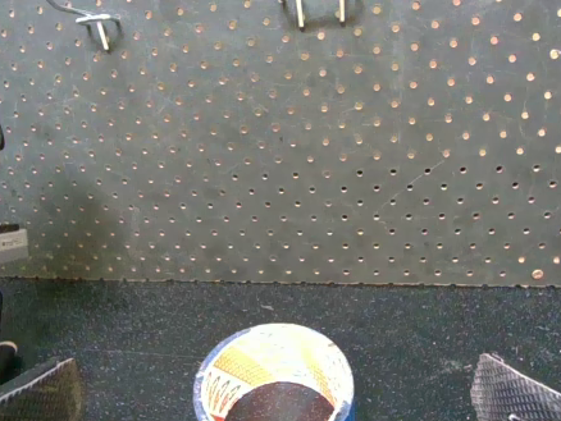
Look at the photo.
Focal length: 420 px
Which side of the pegboard at (438, 145) do I nudge, left or right, so it ends up farther from the middle of the image?

left

If the camera wanted to lean toward the pegboard at (438, 145), which way would it lean, left or right?

right

